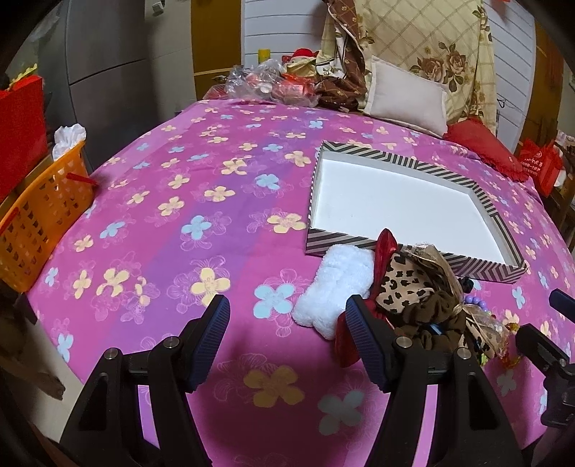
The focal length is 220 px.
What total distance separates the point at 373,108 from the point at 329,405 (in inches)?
39.49

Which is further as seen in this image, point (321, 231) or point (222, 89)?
point (222, 89)

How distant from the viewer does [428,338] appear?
125 millimetres

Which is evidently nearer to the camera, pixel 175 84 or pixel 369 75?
pixel 369 75

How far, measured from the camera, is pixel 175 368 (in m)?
0.06

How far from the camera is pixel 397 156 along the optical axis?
33.7 cm

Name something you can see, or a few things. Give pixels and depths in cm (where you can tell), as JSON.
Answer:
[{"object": "pink floral bedspread", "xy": [201, 201], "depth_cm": 28.8}, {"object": "orange basket", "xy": [40, 212]}]

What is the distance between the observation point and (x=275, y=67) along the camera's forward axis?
2.567ft

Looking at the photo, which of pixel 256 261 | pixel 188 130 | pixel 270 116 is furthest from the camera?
pixel 270 116

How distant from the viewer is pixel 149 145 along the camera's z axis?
0.45 meters

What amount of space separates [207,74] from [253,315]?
56.38 inches

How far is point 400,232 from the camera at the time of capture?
255 mm

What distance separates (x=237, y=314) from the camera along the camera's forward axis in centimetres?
18.2

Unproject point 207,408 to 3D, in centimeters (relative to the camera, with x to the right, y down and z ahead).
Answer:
(-6.1, 12.6, 12.4)

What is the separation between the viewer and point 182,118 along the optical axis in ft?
1.78

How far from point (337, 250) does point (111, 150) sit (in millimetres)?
1259

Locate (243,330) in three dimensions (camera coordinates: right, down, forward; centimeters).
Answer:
(-3.7, 7.5, 17.2)

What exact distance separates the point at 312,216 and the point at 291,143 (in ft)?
0.89
